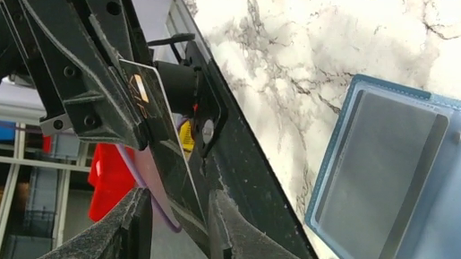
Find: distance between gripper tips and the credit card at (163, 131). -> ~1.3 inches
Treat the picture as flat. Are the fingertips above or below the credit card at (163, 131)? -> below
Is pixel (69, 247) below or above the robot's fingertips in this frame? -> below
